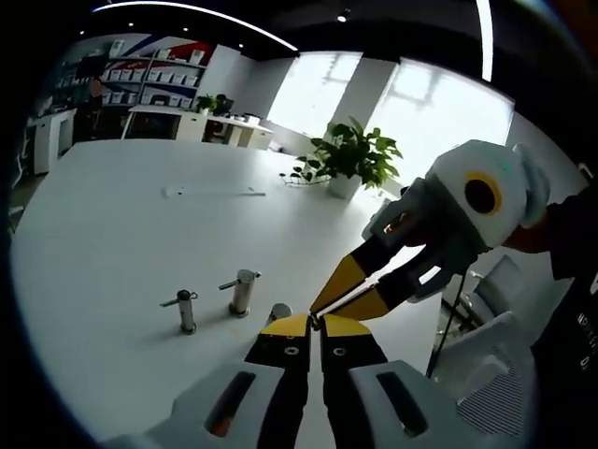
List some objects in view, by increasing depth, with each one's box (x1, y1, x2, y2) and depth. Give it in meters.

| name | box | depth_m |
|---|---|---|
| silver metal cylinder | [178, 290, 196, 334] | 0.159 |
| silver metal cylinder | [265, 303, 292, 326] | 0.176 |
| silver metal cylinder | [229, 269, 261, 317] | 0.211 |
| green potted plant | [289, 117, 403, 199] | 0.766 |
| white desk | [122, 105, 273, 150] | 2.081 |
| green potted plant | [197, 95, 218, 115] | 2.377 |

